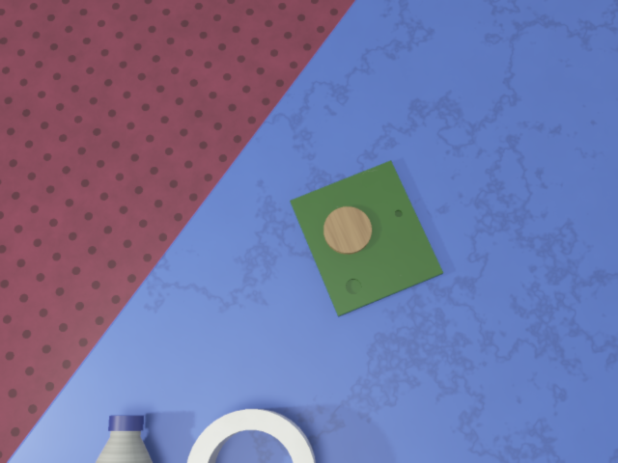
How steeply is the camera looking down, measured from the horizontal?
76°
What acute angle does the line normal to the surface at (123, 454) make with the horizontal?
60°
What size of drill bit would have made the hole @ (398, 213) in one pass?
7 mm
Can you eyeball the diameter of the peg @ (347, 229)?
46 mm
